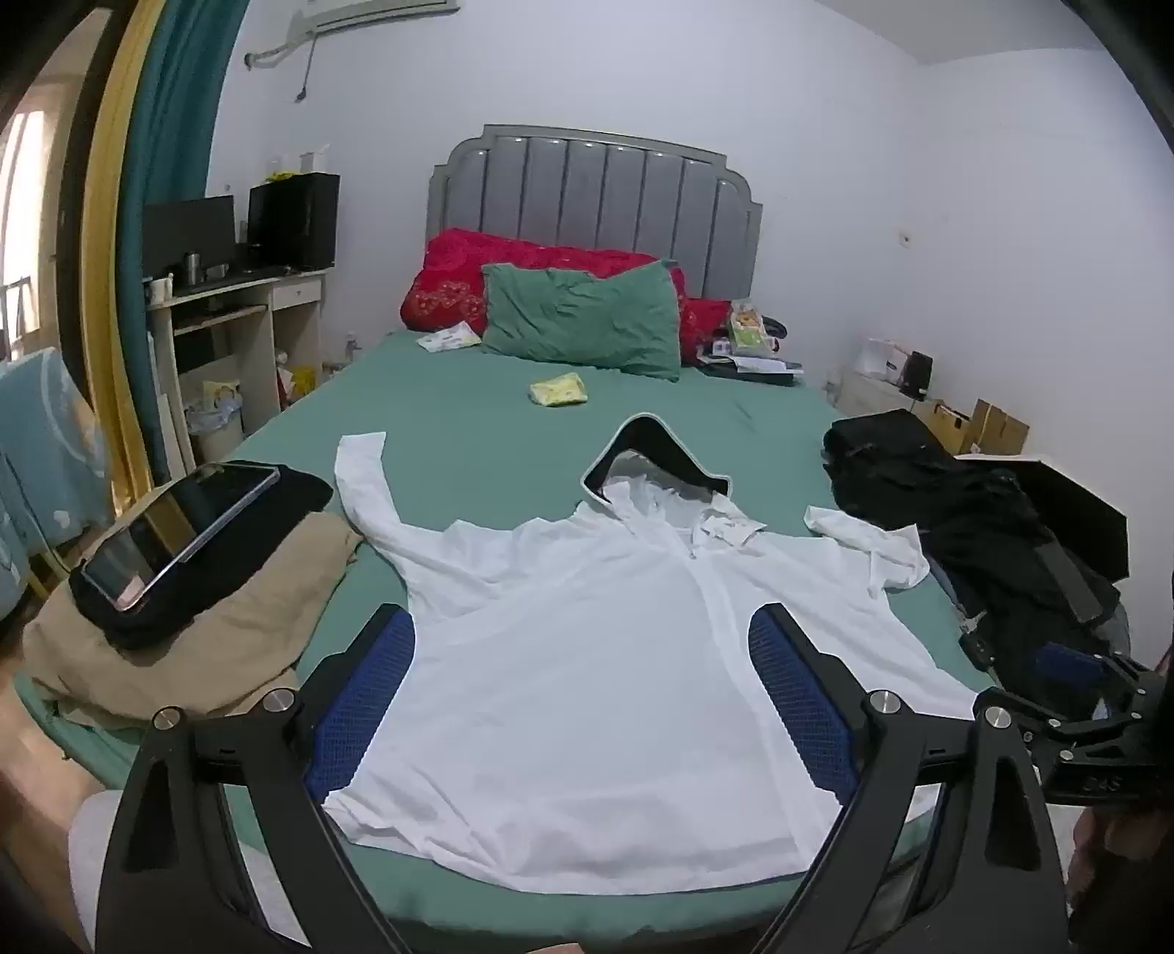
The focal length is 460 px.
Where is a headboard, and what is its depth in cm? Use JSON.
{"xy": [548, 187], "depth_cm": 160.0}
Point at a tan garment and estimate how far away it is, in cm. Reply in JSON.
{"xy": [238, 650], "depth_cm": 26.6}
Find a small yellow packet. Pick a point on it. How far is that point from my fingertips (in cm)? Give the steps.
Where the fingertips would meet: at (580, 598), depth ≈ 13.1 cm
Small yellow packet: at (556, 392), depth ≈ 95.9 cm
Forward = object depth − fingertip depth = 95.9 − 13.1 = 82.8 cm
Right of the fingertips ≈ -5.2 cm
Down from the fingertips ≈ -22.4 cm
Distance = √(forward² + right² + down²) = √(82.8² + (-5.2)² + (-22.4)²) = 85.9 cm
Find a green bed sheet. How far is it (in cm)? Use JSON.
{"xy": [470, 452], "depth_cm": 71.1}
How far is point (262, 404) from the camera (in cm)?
152.3
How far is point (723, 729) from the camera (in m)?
0.311
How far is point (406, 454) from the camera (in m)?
0.685
